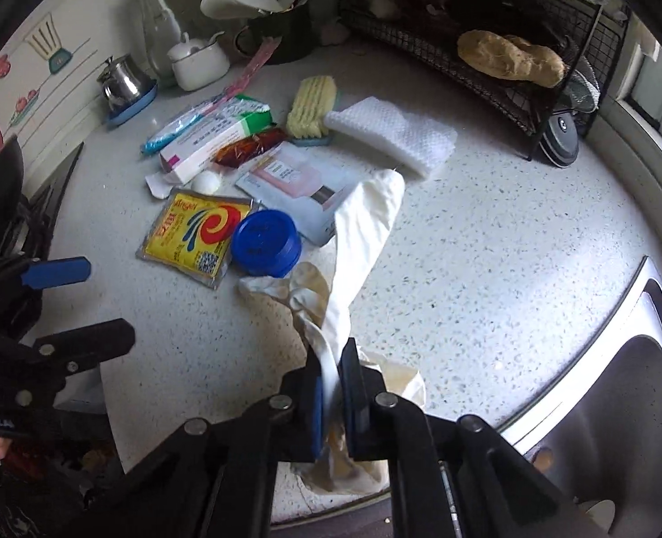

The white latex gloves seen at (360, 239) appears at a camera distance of 0.108 m.
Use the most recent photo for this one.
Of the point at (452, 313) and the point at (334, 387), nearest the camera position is the point at (334, 387).
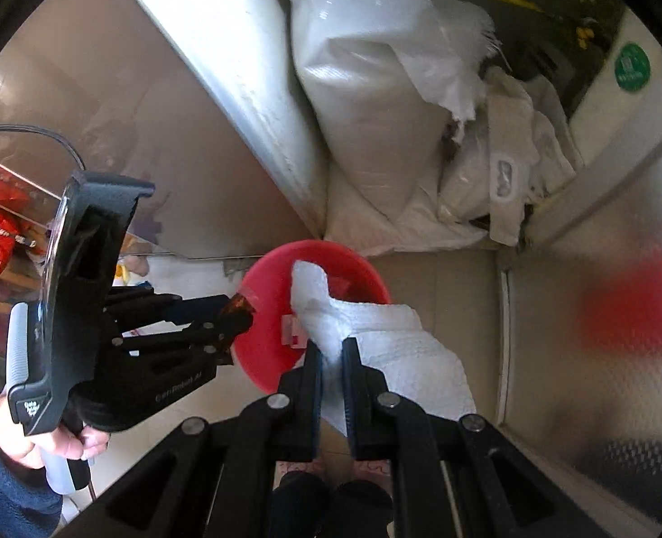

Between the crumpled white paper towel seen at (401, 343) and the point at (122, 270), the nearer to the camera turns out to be the crumpled white paper towel seen at (401, 343).
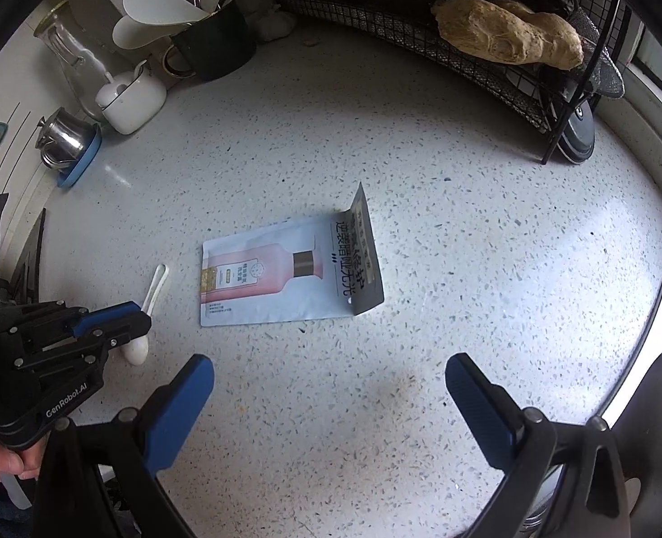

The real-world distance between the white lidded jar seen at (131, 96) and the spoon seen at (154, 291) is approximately 0.256 m.
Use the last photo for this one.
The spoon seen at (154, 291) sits 0.173 m from the camera.
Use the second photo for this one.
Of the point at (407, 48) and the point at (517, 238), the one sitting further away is the point at (517, 238).
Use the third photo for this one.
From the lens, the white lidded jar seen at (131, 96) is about 0.217 m away.
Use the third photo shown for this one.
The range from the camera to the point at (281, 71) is 0.226 m.
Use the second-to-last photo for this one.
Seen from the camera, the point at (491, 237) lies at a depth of 0.419 m.
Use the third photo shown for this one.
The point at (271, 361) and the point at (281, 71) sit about 0.267 m from each other.
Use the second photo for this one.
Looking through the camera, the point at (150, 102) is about 0.153 m away.
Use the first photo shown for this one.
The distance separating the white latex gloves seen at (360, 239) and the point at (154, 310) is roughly 0.158 m.
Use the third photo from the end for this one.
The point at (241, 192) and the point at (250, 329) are 0.109 m apart.
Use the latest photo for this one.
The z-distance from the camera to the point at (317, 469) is 0.118 m.
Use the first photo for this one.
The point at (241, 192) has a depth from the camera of 0.202 m.
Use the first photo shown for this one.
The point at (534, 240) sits 0.154 m from the camera.
